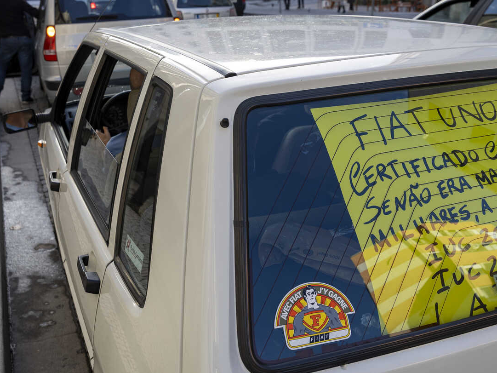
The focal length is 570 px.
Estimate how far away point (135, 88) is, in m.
2.309
